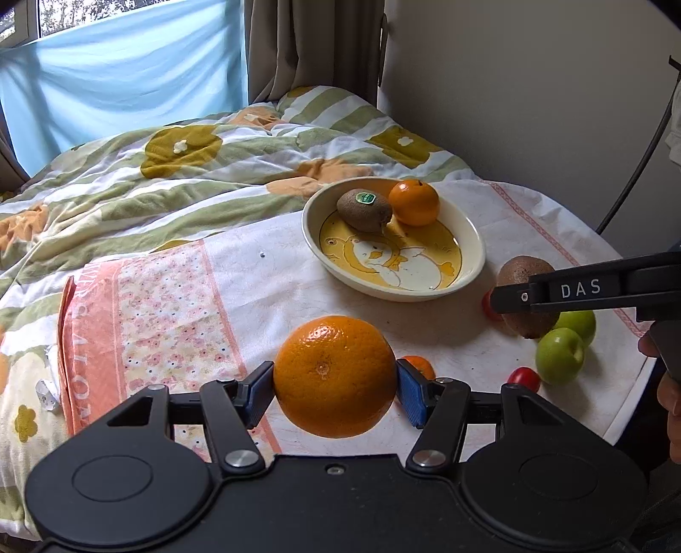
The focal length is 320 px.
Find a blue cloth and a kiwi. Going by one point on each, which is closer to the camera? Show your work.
Blue cloth: pixel (166, 62), depth ≈ 94.2 cm
Kiwi: pixel (365, 210), depth ≈ 33.1 cm
Depths: 33.1 < 94.2
Closer: kiwi
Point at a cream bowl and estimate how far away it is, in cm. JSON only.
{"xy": [320, 206], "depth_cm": 35.3}
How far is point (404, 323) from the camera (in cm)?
28.7
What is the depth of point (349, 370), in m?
0.12
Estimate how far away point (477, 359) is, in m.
0.27
